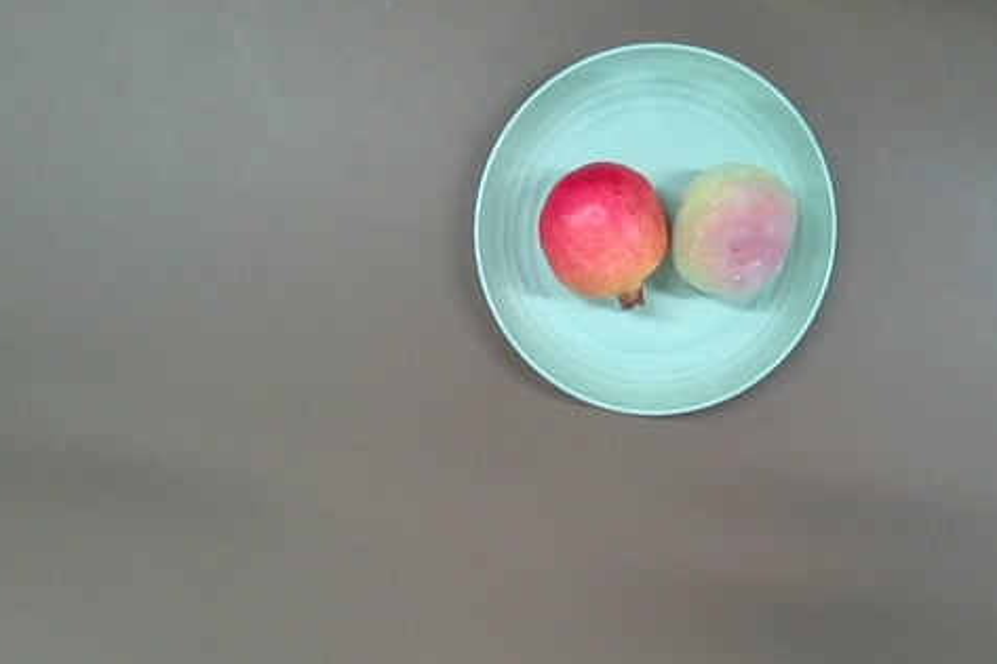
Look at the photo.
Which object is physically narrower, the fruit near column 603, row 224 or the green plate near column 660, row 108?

The fruit.

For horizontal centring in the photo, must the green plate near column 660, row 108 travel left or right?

Left.

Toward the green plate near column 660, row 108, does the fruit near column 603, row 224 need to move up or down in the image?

Up.

